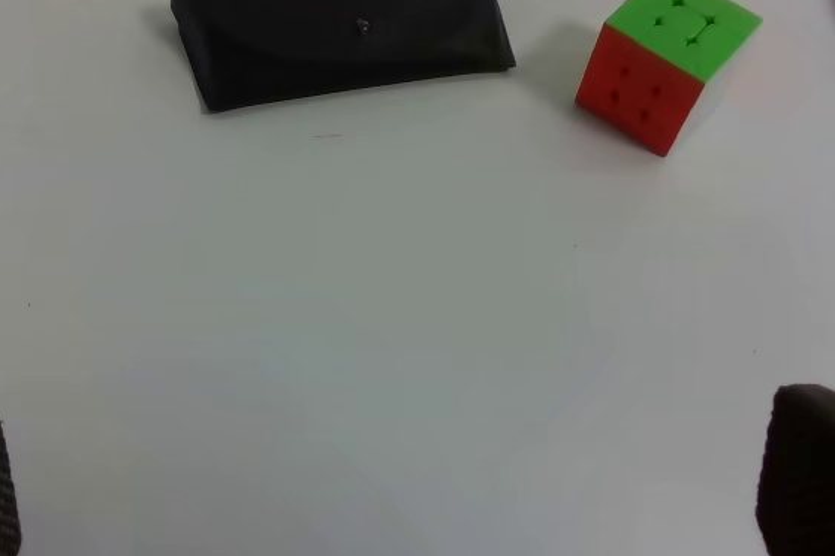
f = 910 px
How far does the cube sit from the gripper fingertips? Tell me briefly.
Close to 33.7 centimetres.

